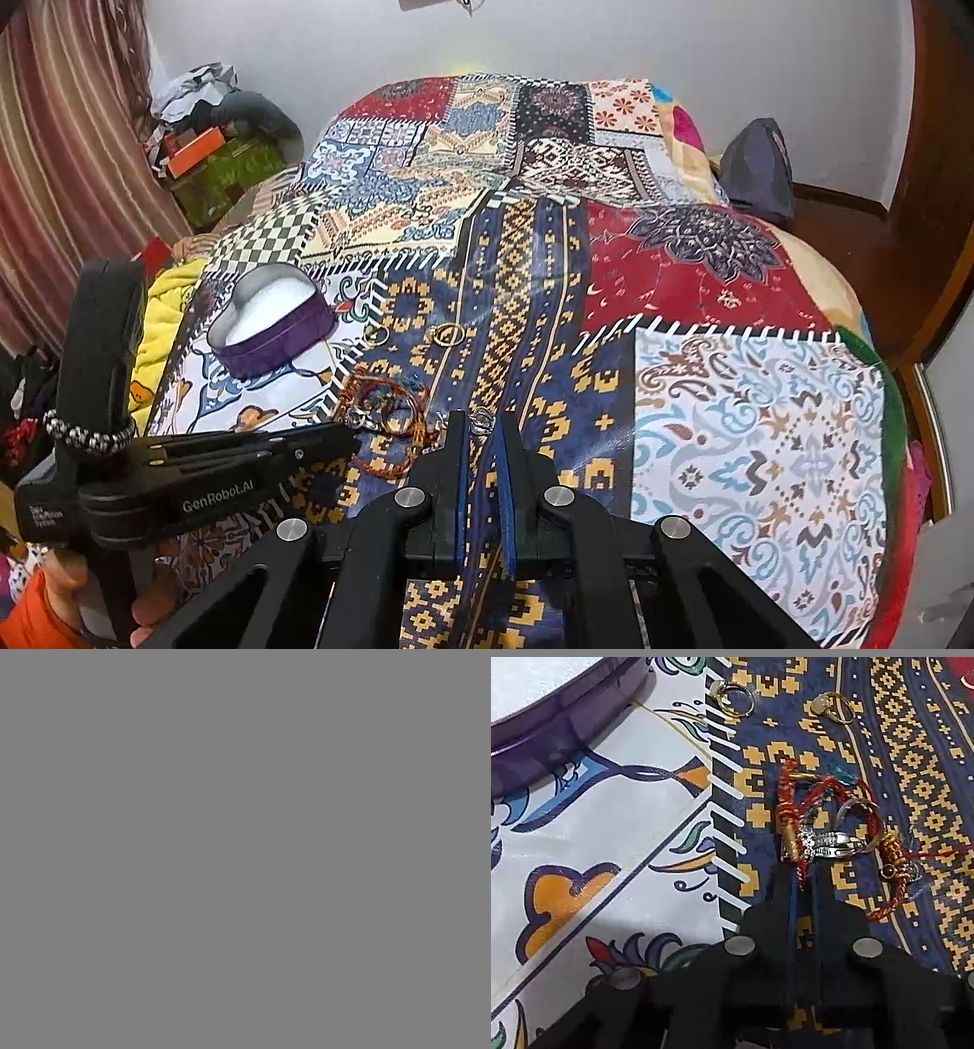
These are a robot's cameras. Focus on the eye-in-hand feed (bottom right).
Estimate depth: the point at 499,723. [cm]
roughly 8.2 cm

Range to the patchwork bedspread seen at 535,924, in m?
roughly 0.098 m

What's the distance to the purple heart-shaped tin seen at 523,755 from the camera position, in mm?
roughly 98 mm

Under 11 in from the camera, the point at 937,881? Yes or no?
yes

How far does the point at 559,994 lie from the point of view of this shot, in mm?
roughly 94 mm

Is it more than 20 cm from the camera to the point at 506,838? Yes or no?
no

